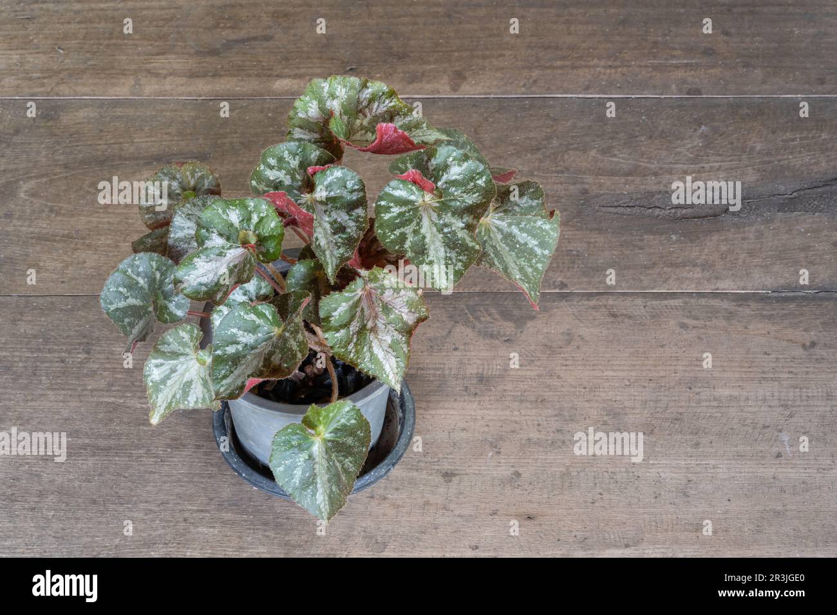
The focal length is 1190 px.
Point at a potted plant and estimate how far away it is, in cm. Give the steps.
Location: (322, 294)
Edges: (151, 414), (476, 150)
Span in pixels = √((476 - 151)² + (414 - 150)²) = 419 px
Real span ≈ 29.5 cm
Distance = focal length · real span / span in pixels = 1190 · 29.5 / 419 = 83.8 cm
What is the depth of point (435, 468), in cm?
113.8
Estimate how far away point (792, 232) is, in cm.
123.2
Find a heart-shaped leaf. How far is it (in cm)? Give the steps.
Location: (357, 117)
Edges: (292, 109), (443, 134)
Span in pixels = √((443 - 292)² + (134 - 109)²) = 153 px
Real span ≈ 11.0 cm
Distance = focal length · real span / span in pixels = 1190 · 11.0 / 153 = 85.6 cm
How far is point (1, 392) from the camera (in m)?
1.140
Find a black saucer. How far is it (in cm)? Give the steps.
Location: (371, 468)
Edges: (223, 458), (411, 436)
Span in pixels = √((411 - 223)² + (458 - 436)²) = 189 px
Real span ≈ 17.2 cm
Distance = focal length · real span / span in pixels = 1190 · 17.2 / 189 = 108.3 cm
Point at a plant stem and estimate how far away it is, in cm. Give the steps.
Location: (327, 361)
Edges: (315, 325), (337, 400)
Span in pixels = √((337 - 315)² + (400 - 325)²) = 78 px
Real span ≈ 5.8 cm
Distance = focal length · real span / span in pixels = 1190 · 5.8 / 78 = 88.5 cm
